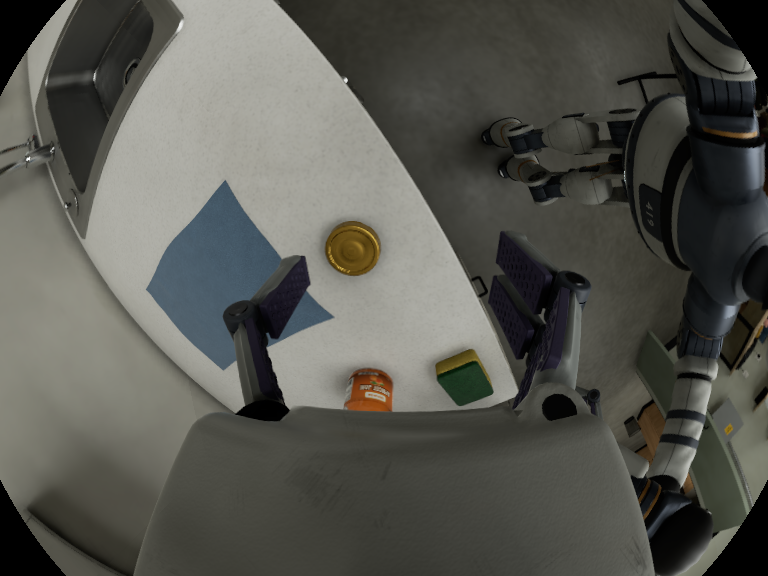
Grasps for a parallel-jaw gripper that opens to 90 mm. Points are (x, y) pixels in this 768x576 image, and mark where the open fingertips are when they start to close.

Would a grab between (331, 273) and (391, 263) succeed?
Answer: No

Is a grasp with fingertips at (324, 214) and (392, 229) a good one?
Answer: No

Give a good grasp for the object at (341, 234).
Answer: [[320, 233], [386, 260]]

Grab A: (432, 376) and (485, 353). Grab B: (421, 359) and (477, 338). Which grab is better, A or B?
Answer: A

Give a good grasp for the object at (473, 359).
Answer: [[433, 375], [484, 355]]

